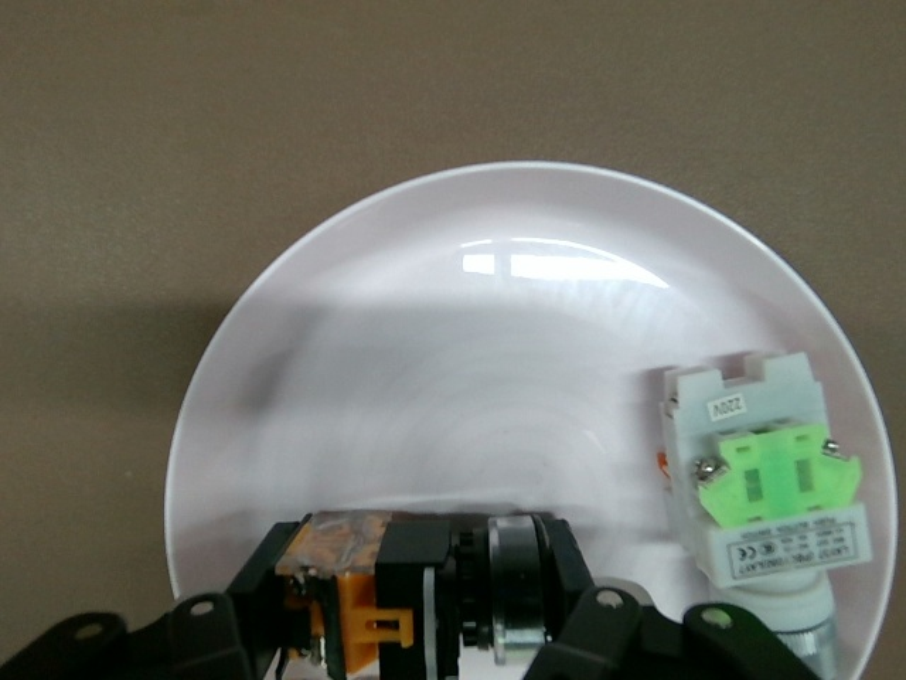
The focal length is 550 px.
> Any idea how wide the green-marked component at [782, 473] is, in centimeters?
2.0
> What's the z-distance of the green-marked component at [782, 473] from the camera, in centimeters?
12.6
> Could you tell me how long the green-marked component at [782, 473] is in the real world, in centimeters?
3.6
